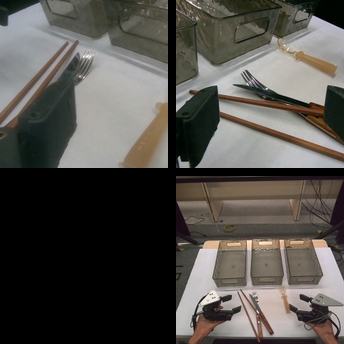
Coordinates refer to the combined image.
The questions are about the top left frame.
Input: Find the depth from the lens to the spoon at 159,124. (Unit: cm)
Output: 18.3
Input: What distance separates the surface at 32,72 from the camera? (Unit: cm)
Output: 32.4
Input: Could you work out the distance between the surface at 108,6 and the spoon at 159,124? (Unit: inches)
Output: 6.8
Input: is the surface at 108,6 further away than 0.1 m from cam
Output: yes
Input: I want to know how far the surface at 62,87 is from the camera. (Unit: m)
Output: 0.093
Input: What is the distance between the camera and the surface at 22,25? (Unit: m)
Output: 0.479
